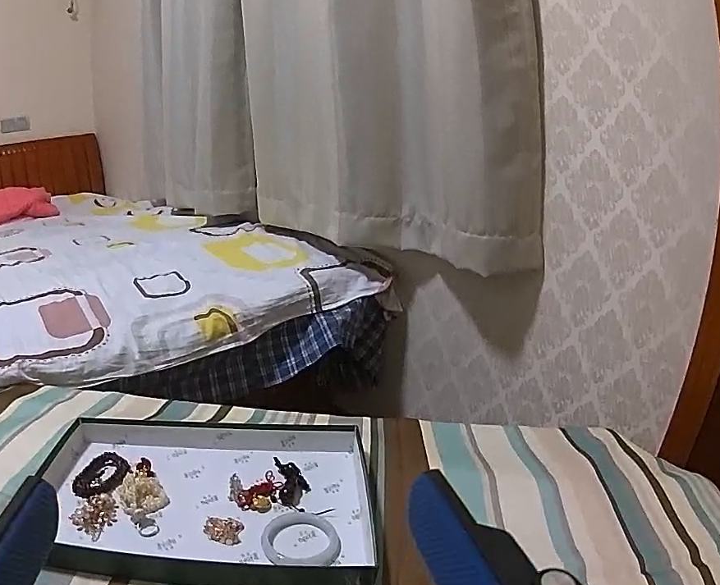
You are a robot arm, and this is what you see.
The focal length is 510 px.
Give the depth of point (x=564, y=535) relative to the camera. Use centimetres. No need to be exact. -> 43
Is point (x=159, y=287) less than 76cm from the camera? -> no
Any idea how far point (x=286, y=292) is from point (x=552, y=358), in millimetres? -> 564
